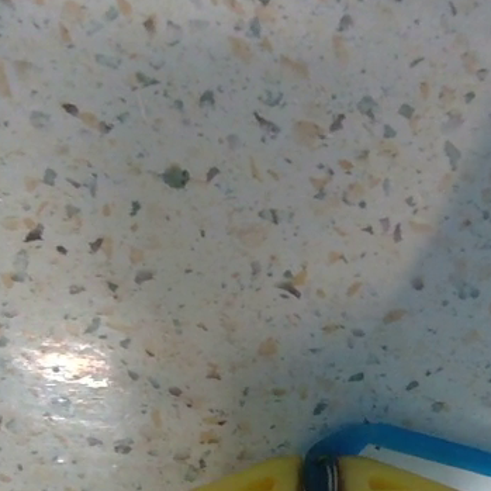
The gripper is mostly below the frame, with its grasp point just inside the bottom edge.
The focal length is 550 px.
**How far the fingers are from the blue tag at (452, 463)? Say it as you would aloud.**
One inch.

